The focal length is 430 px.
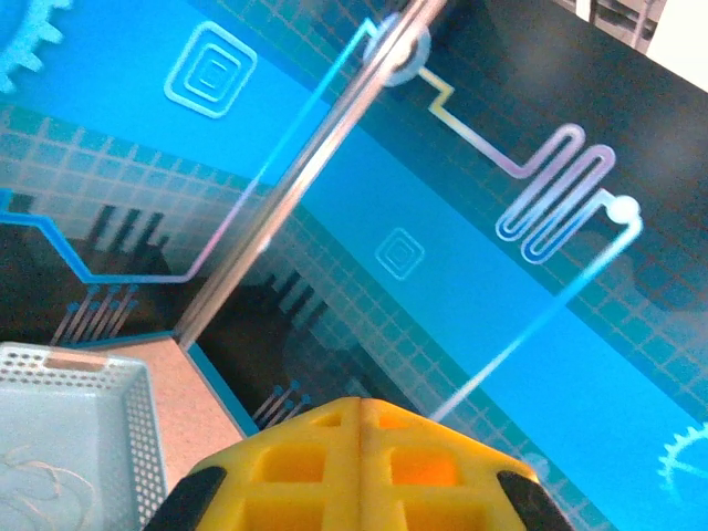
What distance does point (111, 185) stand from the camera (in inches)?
23.64

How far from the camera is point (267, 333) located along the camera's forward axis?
35.49 inches

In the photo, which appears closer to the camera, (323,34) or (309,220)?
(323,34)

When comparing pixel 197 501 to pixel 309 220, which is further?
pixel 309 220

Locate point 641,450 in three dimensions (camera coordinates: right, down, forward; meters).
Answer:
(0.410, 0.266, 0.608)

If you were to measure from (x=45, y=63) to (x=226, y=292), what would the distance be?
0.564 meters

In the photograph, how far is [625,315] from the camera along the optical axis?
2.025 ft

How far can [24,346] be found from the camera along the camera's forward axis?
0.602 m

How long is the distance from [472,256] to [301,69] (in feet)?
1.349

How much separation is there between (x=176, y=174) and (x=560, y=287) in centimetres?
61.6

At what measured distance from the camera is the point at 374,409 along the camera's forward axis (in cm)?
8.3

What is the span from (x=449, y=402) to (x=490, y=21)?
63.8cm

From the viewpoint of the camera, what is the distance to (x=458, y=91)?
726mm

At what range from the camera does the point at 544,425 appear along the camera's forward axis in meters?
0.665

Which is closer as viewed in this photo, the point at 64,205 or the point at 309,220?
the point at 64,205

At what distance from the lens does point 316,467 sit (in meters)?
0.072

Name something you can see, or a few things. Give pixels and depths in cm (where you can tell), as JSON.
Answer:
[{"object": "white strand", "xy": [40, 465]}, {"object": "pale blue basket", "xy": [139, 433], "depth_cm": 66.0}]

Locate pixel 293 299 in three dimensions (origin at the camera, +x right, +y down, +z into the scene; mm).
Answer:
(-122, 69, 873)
